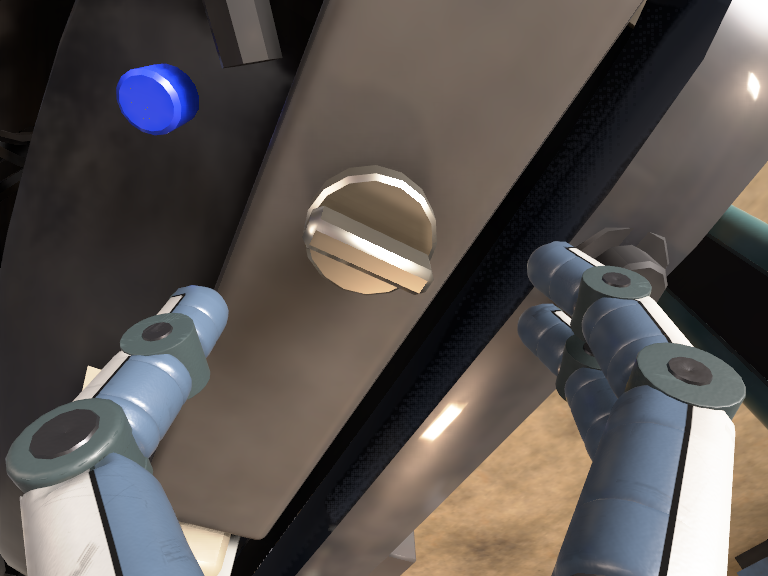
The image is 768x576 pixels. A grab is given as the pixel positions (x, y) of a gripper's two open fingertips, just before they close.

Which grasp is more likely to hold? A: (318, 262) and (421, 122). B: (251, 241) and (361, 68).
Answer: A

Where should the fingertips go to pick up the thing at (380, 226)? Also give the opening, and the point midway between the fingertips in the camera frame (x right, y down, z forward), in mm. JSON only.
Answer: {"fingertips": [[275, 173], [460, 259]], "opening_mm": 83, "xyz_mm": [-4, -28, 174]}

